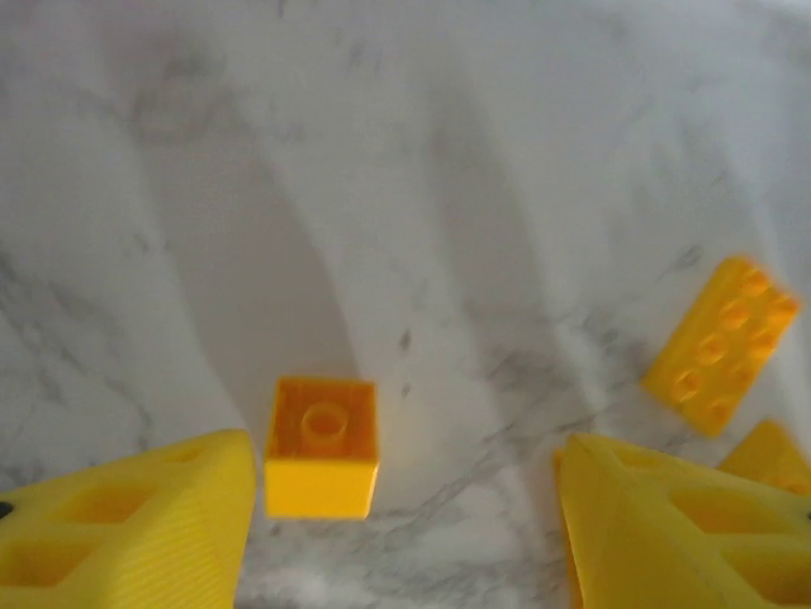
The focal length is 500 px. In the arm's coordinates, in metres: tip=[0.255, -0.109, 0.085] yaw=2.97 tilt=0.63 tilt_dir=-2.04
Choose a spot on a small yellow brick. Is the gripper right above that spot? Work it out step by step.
Small yellow brick: pixel (322, 443)
Going straight down, the gripper lands at: (371, 415)
Gap right in the picture ≈ -0.015 m
Gap up in the picture ≈ -0.007 m
Picture right, in the arm's axes = (cos(yaw), sin(yaw)) = (cos(2.97), sin(2.97)) = (-0.985, 0.171)
Picture up, in the arm's axes = (-sin(yaw), cos(yaw)) = (-0.171, -0.985)
Move = gap right × picture right + gap up × picture up = -0.015 × (-0.985, 0.171) + (-0.007) × (-0.171, -0.985) = (0.016, 0.004) m
Target = tip + move = (0.255, -0.109) + (0.016, 0.004) = (0.271, -0.105) m
Length of the move = √(0.016² + 0.004²) = 0.016 m
Lined up (within 0.02 m)? 0.016 < 0.02, so yes
